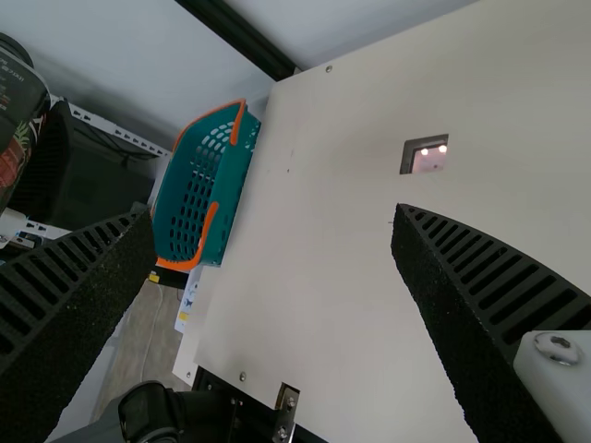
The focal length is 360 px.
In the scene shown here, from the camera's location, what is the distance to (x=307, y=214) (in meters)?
0.59

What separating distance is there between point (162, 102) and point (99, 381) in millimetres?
2232

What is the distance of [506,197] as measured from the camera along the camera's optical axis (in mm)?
385

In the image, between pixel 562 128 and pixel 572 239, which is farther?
pixel 562 128

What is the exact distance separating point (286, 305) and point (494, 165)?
345 millimetres

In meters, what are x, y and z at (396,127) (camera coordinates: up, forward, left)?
(0.134, 0.520, -0.144)

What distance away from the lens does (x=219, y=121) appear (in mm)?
903

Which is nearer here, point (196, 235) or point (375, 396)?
point (375, 396)

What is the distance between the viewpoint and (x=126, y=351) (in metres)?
2.52

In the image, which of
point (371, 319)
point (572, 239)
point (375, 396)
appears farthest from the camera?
point (371, 319)

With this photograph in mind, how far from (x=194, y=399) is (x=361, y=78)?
0.58 meters

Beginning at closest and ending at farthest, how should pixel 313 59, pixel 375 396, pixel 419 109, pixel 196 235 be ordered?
pixel 375 396
pixel 419 109
pixel 313 59
pixel 196 235

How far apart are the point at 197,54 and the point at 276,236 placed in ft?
1.78

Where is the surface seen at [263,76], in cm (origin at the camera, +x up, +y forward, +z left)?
(36.3, 90.6, 8.2)

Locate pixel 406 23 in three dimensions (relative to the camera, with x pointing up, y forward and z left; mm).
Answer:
(342, 621, -191)

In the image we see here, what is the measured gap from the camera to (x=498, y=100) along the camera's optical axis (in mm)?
426

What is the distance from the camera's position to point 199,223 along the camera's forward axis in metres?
0.94

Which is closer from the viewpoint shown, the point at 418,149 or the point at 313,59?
the point at 418,149

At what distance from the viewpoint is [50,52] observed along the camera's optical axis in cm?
101.8

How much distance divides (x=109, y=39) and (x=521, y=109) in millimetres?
930

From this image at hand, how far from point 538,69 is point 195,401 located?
640 millimetres

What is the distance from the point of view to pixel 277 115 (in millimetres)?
751

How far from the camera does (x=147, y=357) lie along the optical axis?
2.29 meters
